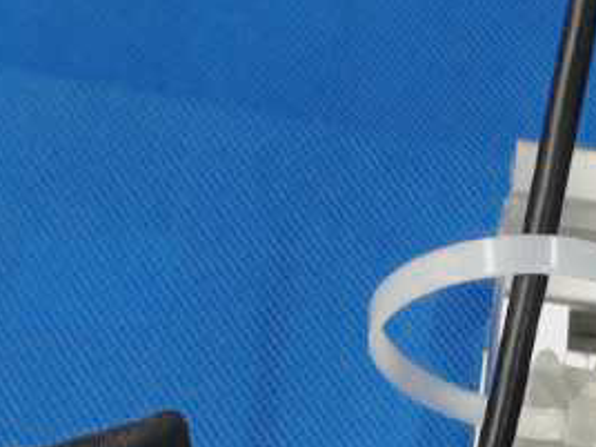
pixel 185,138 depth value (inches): 9.9
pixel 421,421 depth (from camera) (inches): 8.9
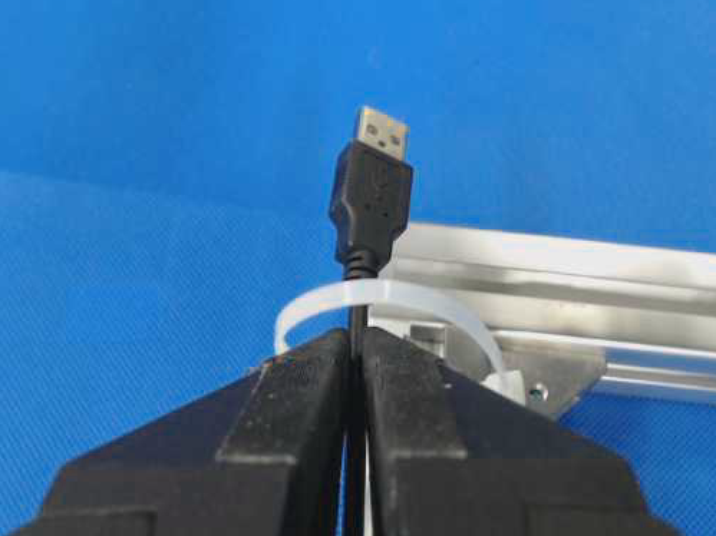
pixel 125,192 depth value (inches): 10.2
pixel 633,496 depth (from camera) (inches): 3.3
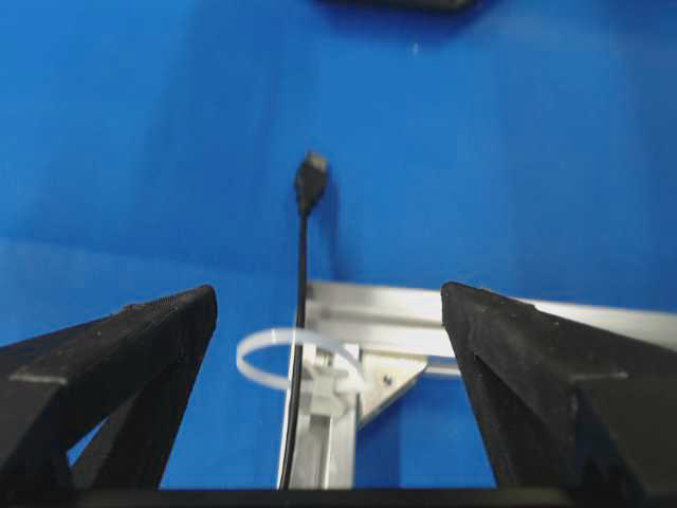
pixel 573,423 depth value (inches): 3.5
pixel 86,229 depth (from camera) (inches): 12.9
